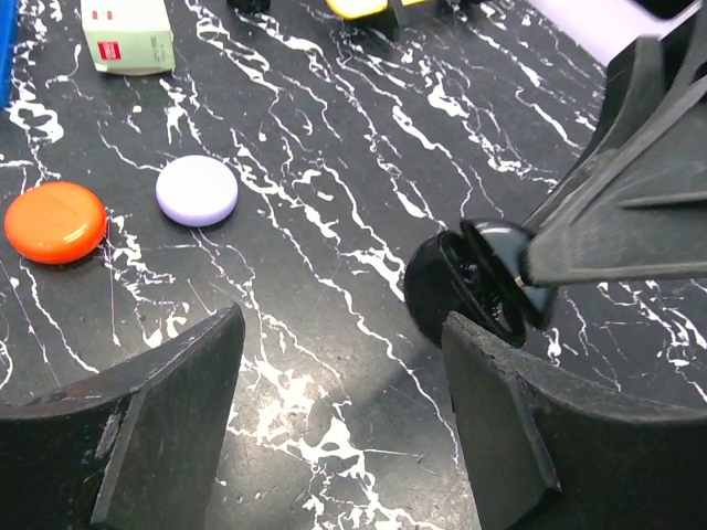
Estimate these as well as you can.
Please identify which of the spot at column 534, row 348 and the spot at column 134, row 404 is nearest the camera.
the spot at column 134, row 404
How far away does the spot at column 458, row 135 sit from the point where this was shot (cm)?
37.3 cm
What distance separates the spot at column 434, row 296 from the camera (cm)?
14.7 cm
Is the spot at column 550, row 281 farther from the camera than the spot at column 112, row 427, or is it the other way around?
the spot at column 550, row 281
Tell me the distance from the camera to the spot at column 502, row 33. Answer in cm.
47.2 cm
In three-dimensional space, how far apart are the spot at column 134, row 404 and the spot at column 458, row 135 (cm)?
35.4 cm
